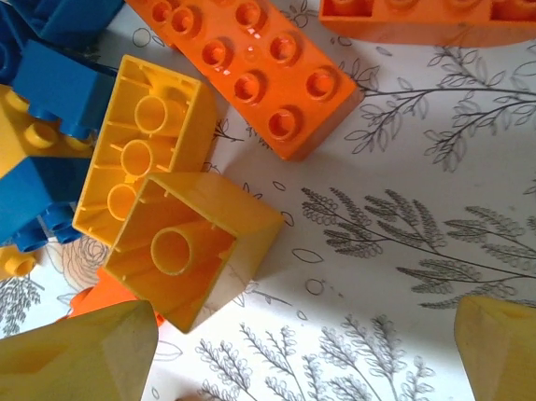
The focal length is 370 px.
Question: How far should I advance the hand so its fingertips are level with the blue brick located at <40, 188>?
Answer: 4.2cm

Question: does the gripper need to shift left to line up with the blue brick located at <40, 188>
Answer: yes

